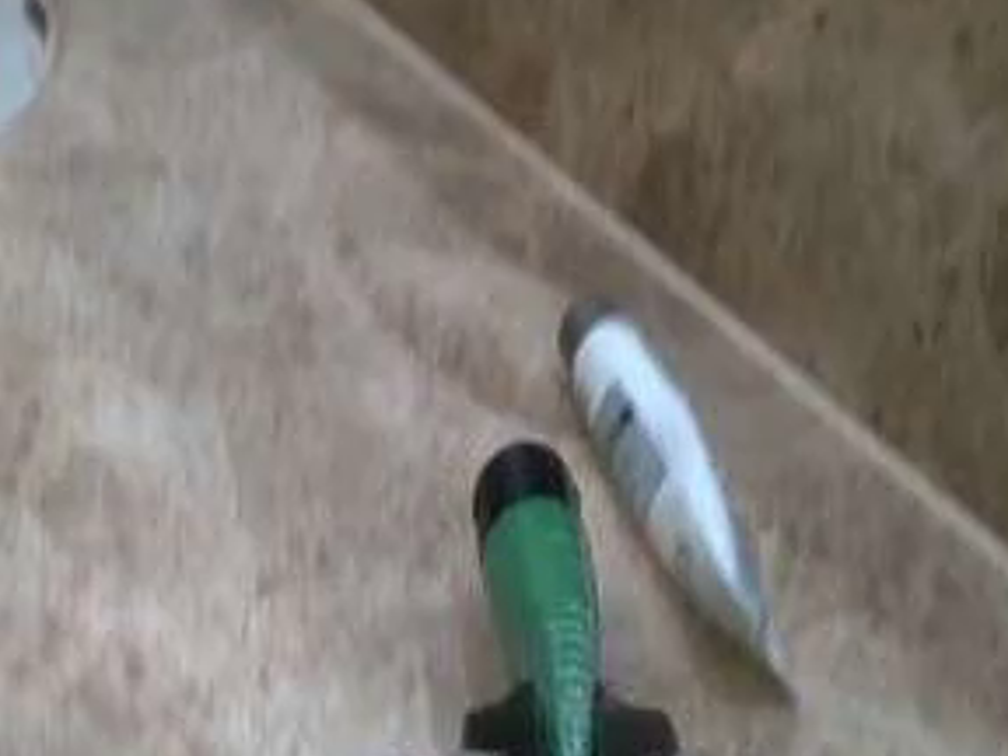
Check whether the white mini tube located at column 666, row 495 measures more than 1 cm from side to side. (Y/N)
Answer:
Y
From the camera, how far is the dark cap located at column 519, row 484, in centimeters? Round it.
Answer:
I'd estimate 25 cm.
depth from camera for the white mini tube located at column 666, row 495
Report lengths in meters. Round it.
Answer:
The depth is 0.29 m.
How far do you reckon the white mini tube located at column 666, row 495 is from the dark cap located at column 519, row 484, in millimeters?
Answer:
About 52 mm, straight-line.
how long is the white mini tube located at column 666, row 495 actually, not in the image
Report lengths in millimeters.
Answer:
I'd guess 103 mm.
